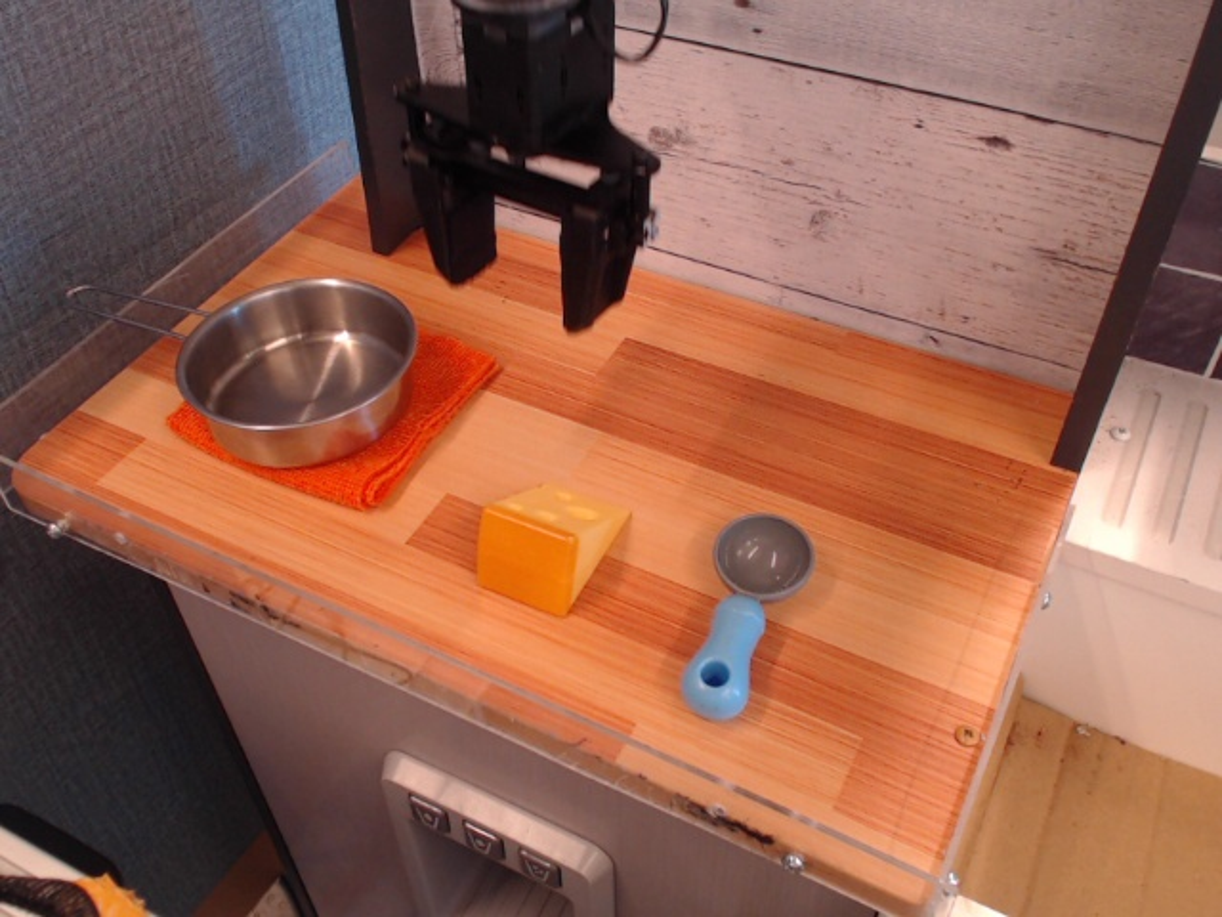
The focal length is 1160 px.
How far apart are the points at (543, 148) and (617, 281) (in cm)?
5.9
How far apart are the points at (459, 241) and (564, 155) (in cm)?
7.0
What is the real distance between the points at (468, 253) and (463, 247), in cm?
0.5
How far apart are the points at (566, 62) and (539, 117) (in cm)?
2.0
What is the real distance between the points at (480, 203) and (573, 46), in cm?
7.8
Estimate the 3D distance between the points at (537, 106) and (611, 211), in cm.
3.9
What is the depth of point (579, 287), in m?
0.388
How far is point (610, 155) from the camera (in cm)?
36.4
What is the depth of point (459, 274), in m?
0.427
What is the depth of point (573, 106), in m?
0.376
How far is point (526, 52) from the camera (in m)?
0.348
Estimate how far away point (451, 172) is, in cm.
40.1
